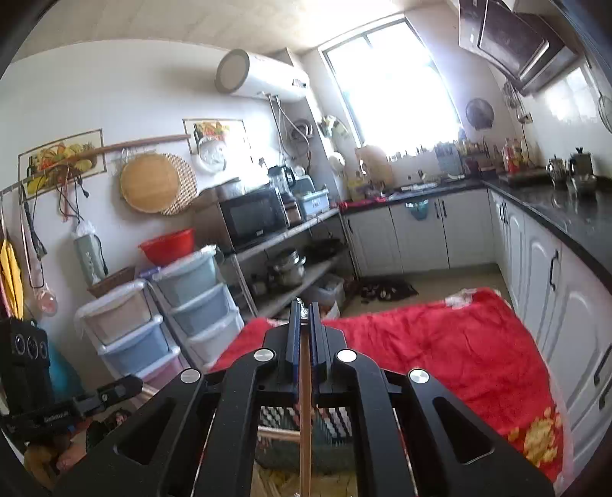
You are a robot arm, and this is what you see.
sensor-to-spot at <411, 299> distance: 5.3 feet
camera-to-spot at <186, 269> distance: 2.9 feet
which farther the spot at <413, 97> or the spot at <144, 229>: The spot at <413, 97>
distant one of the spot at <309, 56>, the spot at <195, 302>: The spot at <309, 56>
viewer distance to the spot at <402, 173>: 6.8 feet
